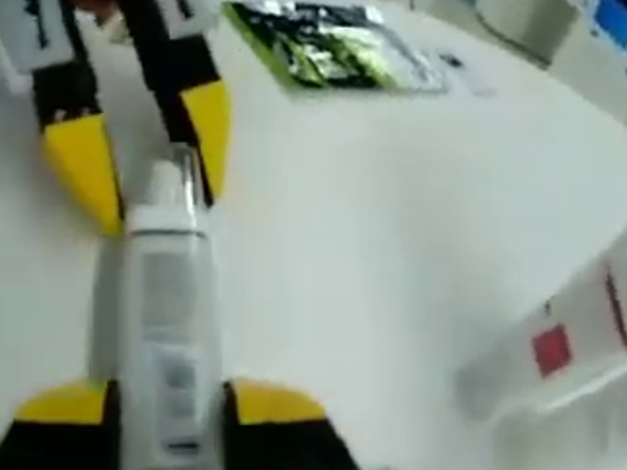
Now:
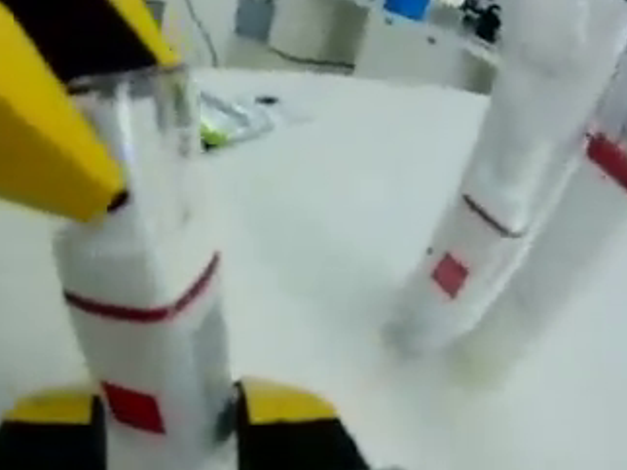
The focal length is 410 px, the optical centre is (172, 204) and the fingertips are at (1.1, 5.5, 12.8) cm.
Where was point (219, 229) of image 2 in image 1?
[350, 181]
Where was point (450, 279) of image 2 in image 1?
[549, 356]
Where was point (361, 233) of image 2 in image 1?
[492, 248]
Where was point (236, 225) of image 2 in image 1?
[370, 184]
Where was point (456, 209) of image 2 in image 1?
[594, 280]
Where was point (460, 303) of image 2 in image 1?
[546, 385]
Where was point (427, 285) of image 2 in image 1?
[523, 348]
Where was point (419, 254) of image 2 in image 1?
[535, 305]
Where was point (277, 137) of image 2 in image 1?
[449, 104]
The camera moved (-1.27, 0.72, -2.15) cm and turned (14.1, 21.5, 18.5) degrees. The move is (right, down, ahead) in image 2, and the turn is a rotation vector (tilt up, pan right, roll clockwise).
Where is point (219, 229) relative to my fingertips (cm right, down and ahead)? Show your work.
Same point in image 1: (350, 181)
Lens distortion: too large to triangulate
Estimated depth: about 23.5 cm
Right of the camera = (x - centre x) * depth / focal length = (219 - 172) * 23.5 / 410 = 2.7 cm
Down from the camera = (y - centre y) * depth / focal length = (229 - 204) * 23.5 / 410 = 1.4 cm
From the fingertips = (right, down, depth) - fingertips = (2.7, 1.4, 23.5) - (1.1, 5.5, 12.8) = (1.6, -4.1, 10.7) cm
Between the fingers? no
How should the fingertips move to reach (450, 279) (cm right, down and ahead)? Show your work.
Same point in image 1: (549, 356)
Lens distortion: too large to triangulate
Estimated depth: about 13.8 cm
Right of the camera: about 11.5 cm
Down from the camera: about 3.1 cm
From the fingertips = (right, down, depth) - fingertips = (11.5, 3.1, 13.8) - (1.1, 5.5, 12.8) = (10.4, -2.4, 1.0) cm
Between the fingers? no
